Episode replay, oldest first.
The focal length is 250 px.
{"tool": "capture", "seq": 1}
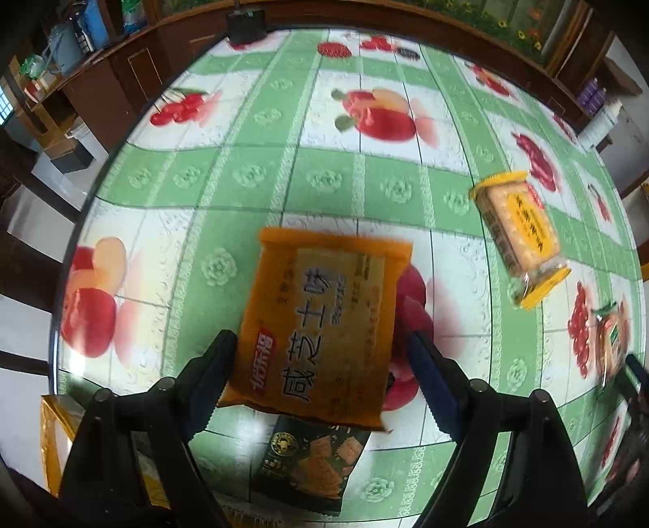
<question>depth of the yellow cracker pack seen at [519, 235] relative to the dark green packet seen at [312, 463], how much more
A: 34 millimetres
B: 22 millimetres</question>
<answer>A: 34 millimetres</answer>
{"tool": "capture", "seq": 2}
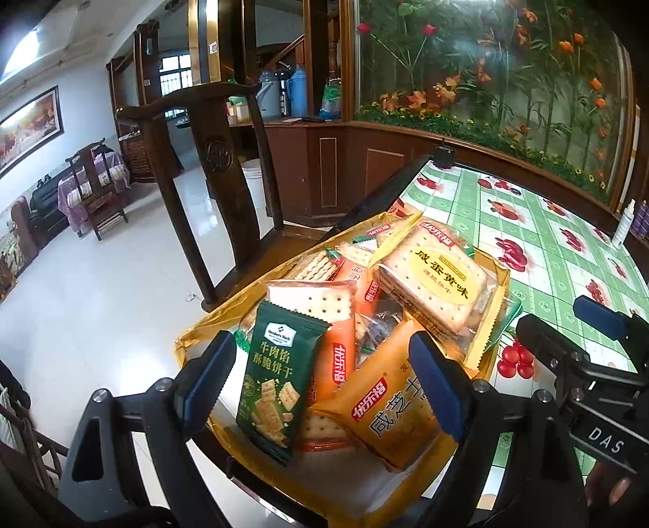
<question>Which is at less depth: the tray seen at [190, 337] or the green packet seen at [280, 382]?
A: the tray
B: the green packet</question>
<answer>B: the green packet</answer>
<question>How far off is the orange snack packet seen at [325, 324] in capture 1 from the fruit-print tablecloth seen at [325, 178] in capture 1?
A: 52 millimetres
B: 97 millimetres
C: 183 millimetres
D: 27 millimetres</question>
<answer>B: 97 millimetres</answer>
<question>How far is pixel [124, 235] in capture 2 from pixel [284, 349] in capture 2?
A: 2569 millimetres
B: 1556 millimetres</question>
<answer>A: 2569 millimetres</answer>
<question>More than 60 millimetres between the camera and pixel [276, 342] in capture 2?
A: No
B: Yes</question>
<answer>B: Yes</answer>
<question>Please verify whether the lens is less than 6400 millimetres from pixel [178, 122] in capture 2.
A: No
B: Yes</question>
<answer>B: Yes</answer>
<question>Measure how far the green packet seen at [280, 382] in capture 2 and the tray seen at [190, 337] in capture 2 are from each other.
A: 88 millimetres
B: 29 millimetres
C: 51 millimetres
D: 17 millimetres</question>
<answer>A: 88 millimetres</answer>
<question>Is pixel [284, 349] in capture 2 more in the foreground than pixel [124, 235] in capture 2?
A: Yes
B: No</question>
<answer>A: Yes</answer>
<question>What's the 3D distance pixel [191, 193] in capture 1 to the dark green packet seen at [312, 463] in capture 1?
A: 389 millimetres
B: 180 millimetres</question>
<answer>B: 180 millimetres</answer>
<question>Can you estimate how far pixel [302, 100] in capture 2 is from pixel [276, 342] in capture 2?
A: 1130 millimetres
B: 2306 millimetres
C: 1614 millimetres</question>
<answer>C: 1614 millimetres</answer>
